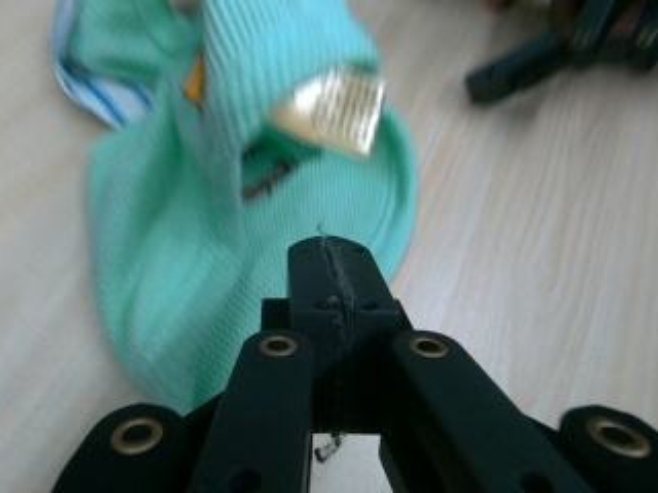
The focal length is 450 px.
[request] Camera-to-pixel (107,344) range?
[reply] 0.135 meters
[request] I want the one farther from the camera, the green cloth near (190,247) or pixel (519,300).
[reply] pixel (519,300)
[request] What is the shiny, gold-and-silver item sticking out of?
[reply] a teal-green knitted fabric item
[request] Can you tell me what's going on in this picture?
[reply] A black gripper with closed jaws points toward a teal-green fabric item with a shiny wrapper-like piece poking out, on a pale wood-grain surface, with part of another black device in the blurry background.
[request] What's the spatial distance between pixel (311,272) and the green cloth near (190,247)?
[reply] 0.079 meters
